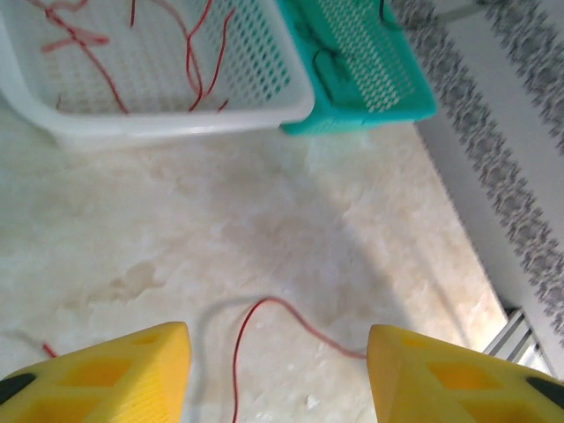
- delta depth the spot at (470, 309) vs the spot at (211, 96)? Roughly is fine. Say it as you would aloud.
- one hundred sixty-two millimetres
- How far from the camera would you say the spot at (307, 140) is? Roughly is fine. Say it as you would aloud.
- four hundred ninety-two millimetres
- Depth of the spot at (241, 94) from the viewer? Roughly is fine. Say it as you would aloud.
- four hundred two millimetres
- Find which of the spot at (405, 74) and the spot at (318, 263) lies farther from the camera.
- the spot at (405, 74)
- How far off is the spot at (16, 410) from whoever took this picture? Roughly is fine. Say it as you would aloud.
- fifty-five millimetres
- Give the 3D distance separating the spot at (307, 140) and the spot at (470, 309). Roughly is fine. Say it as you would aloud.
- three hundred ninety-one millimetres
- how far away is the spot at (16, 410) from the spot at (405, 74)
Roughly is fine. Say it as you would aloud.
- five hundred ninety-two millimetres
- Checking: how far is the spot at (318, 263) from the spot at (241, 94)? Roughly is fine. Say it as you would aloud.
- two hundred twenty millimetres
